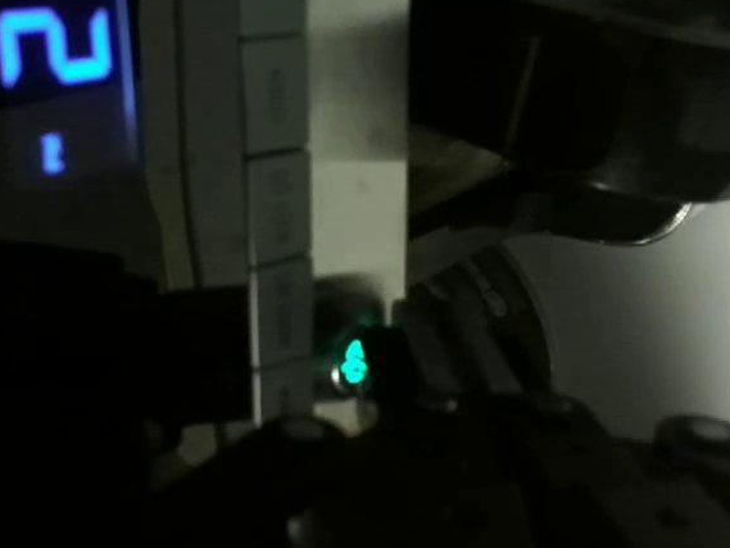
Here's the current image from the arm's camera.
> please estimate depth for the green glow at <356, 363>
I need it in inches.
6.4
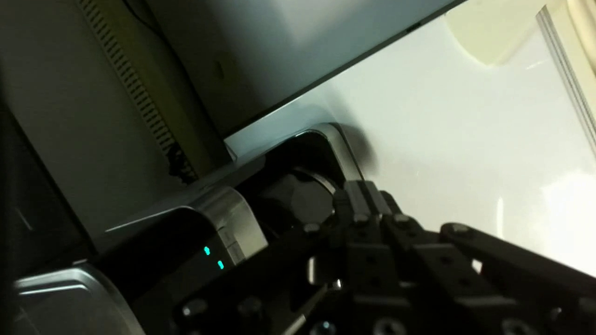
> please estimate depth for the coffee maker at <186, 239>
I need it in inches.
10.3
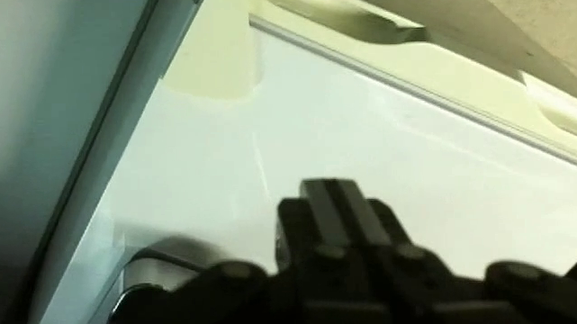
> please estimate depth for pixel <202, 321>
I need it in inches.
4.2
